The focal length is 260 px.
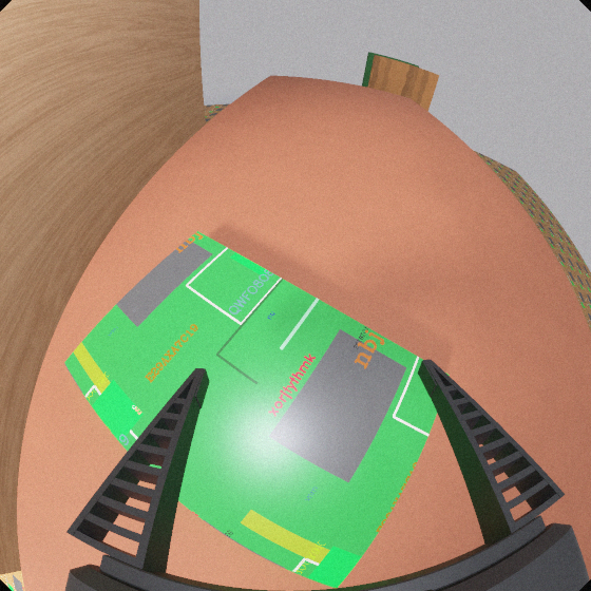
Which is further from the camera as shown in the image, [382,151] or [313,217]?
[382,151]

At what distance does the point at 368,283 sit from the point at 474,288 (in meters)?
0.117

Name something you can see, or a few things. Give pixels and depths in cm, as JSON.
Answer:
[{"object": "book", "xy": [272, 405], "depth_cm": 13.0}]

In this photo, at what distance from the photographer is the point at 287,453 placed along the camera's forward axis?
0.379 feet

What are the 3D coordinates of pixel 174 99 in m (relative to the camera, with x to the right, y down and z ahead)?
(-0.468, -0.758, 0.704)

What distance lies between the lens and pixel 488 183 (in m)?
0.375

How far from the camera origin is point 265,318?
160mm

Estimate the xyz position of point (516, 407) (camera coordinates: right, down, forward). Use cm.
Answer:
(18.5, 9.4, 14.1)

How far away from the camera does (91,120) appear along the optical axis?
14.65 inches

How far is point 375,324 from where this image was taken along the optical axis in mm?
178

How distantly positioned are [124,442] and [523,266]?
44.1 cm

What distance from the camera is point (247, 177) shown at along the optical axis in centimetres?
27.5

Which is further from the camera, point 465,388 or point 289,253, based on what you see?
point 289,253

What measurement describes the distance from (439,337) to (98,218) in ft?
2.491

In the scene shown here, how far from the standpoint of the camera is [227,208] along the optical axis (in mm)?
240

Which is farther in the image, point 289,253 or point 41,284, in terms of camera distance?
point 41,284

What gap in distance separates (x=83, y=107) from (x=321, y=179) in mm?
608

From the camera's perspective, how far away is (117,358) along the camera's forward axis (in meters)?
0.133
